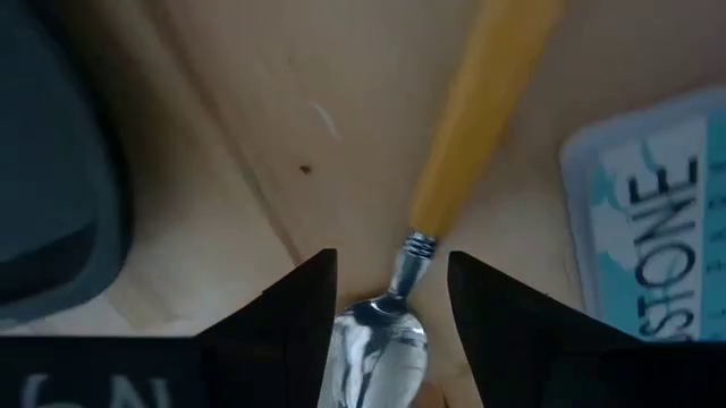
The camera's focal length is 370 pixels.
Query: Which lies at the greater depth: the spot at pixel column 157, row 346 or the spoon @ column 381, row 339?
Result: the spoon @ column 381, row 339
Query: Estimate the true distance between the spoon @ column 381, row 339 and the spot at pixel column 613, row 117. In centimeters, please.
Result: 10.7cm
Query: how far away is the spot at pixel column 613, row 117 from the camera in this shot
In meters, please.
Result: 0.101m
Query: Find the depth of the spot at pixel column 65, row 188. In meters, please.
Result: 0.135m
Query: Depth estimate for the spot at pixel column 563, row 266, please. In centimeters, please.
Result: 12.5cm
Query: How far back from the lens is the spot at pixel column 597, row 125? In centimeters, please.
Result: 10.1cm
